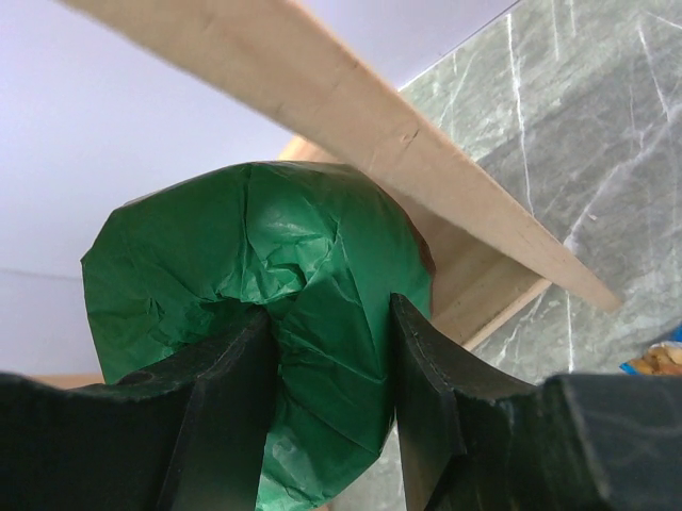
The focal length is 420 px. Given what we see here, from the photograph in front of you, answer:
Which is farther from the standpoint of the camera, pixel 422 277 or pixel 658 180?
pixel 658 180

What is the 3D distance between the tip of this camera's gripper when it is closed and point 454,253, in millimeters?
91

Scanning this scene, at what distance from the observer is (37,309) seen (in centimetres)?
71.9

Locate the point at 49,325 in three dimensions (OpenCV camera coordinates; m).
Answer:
(-0.522, 0.125, 0.722)

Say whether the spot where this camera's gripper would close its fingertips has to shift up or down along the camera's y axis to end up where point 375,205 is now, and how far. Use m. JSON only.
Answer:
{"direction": "up", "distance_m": 0.034}

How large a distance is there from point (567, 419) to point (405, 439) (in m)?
0.086

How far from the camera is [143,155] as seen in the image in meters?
0.560

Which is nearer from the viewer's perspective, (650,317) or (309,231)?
(309,231)

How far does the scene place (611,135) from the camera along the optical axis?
0.378 m

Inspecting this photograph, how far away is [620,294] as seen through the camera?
1.147 ft

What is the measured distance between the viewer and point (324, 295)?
0.118 metres

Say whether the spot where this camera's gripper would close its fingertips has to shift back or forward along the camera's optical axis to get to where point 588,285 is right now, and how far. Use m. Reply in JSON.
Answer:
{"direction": "forward", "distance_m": 0.085}

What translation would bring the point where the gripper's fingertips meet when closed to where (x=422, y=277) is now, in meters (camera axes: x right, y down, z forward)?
(0.033, -0.010, 0.007)

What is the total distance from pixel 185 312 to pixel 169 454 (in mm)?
69

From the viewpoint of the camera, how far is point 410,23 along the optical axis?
473 millimetres

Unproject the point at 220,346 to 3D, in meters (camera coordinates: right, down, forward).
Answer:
(-0.029, 0.021, 0.095)

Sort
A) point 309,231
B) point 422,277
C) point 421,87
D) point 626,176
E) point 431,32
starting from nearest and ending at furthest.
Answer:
point 309,231 < point 422,277 < point 626,176 < point 431,32 < point 421,87

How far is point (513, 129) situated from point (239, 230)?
39.5 centimetres

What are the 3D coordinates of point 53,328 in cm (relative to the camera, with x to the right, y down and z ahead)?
(-51.7, 13.1, 72.5)

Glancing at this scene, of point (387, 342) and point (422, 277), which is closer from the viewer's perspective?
point (387, 342)

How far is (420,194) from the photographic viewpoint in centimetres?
9.3

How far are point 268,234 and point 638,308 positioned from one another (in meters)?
0.344

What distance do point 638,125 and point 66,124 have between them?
59.7cm

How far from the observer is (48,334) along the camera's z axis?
28.16 inches

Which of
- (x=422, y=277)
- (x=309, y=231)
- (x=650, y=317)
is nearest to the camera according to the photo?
(x=309, y=231)

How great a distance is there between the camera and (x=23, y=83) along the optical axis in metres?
0.424

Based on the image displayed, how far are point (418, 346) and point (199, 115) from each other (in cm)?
51.0
